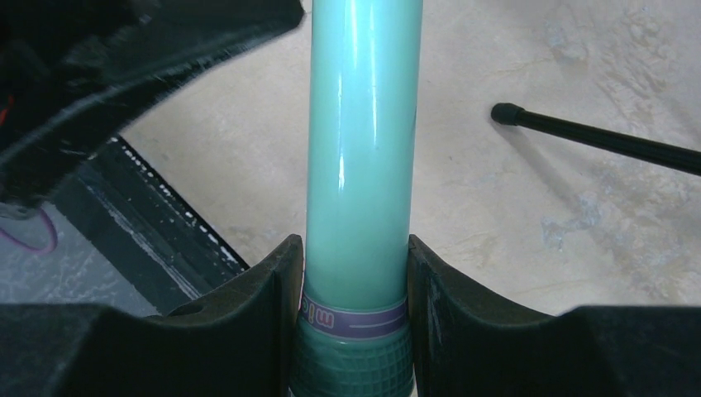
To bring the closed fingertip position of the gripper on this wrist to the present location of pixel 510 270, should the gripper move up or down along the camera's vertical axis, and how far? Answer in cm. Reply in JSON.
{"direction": "down", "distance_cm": 4.8}

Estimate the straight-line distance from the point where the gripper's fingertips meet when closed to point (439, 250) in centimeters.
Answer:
21.9

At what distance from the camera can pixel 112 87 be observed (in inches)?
4.63

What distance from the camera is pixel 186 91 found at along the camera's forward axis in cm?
35.2

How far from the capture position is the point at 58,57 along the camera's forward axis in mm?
124

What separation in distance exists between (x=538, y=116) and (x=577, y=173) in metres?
0.08

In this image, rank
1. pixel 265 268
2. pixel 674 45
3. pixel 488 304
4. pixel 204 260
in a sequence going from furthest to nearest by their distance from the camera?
pixel 204 260
pixel 674 45
pixel 265 268
pixel 488 304

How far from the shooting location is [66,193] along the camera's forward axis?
0.38m

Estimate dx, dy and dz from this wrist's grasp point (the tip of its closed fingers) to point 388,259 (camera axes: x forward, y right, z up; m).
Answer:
(-0.038, 0.011, -0.002)

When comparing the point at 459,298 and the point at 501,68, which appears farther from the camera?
the point at 501,68

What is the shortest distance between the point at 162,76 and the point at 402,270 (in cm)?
10.6

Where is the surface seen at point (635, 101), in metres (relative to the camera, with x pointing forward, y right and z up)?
(0.303, 0.238, 0.088)

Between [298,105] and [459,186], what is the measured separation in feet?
0.56

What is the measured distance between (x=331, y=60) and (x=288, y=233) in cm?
28.0

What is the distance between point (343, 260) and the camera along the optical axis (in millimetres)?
108

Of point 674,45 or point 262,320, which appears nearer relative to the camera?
point 262,320

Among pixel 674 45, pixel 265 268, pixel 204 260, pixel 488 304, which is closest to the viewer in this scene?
pixel 488 304

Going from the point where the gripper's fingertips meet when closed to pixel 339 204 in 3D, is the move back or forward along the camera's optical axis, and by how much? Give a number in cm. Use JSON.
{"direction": "back", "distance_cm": 4.2}

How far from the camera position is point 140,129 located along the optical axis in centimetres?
36.6

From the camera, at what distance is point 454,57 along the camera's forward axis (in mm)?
315

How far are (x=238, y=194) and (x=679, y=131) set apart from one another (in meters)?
0.41

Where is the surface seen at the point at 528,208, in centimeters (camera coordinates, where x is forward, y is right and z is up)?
(33.2, 15.9, -0.4)

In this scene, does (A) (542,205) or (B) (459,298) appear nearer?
(B) (459,298)

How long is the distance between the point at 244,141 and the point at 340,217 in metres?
0.28

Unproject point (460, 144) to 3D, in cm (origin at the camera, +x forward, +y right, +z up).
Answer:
(32.9, 9.5, 5.5)

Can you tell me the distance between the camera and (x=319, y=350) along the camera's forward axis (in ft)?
0.36

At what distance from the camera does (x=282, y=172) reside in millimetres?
355
